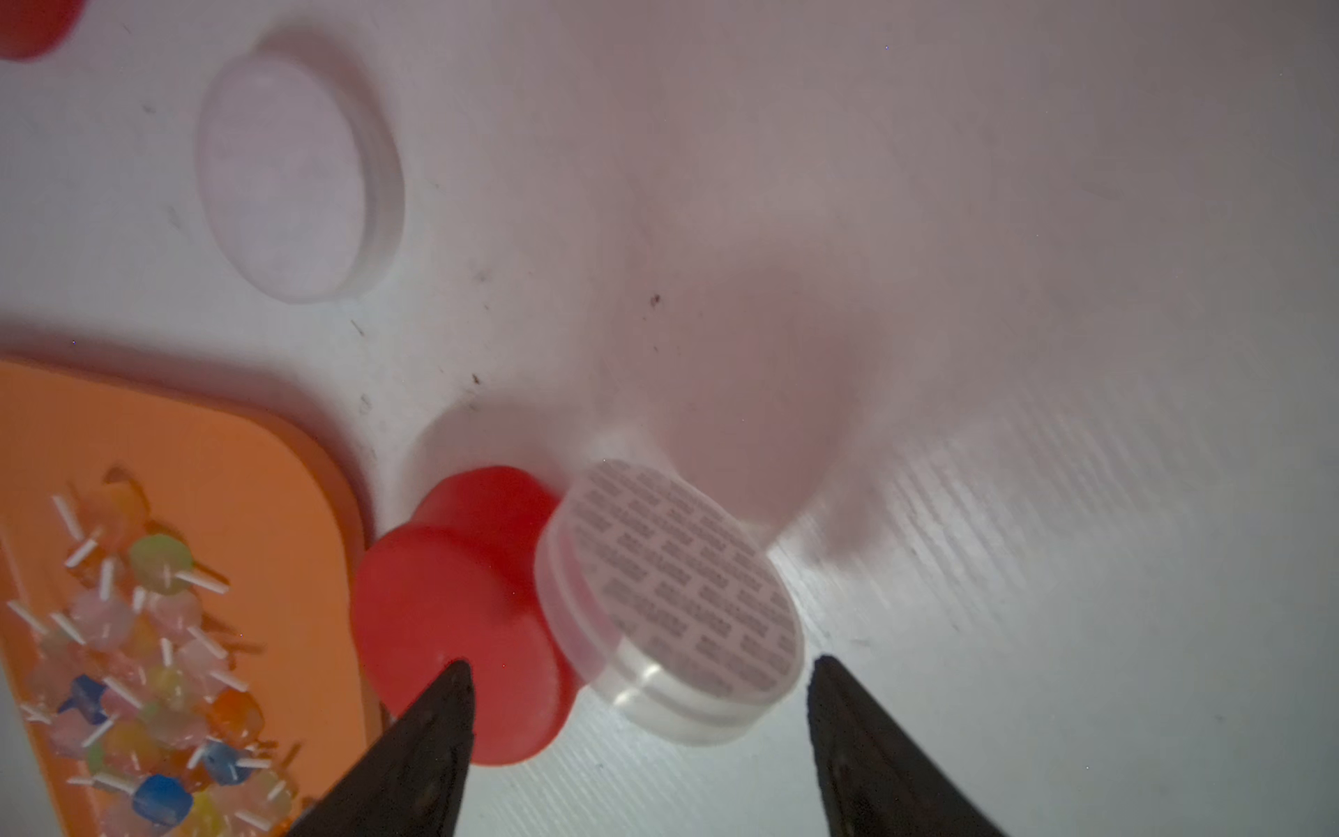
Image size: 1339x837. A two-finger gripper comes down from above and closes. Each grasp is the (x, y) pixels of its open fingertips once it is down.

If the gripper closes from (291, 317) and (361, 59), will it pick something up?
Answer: Yes

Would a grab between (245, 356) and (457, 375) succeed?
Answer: No

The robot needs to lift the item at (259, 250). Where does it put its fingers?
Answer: [[305, 15], [319, 340]]

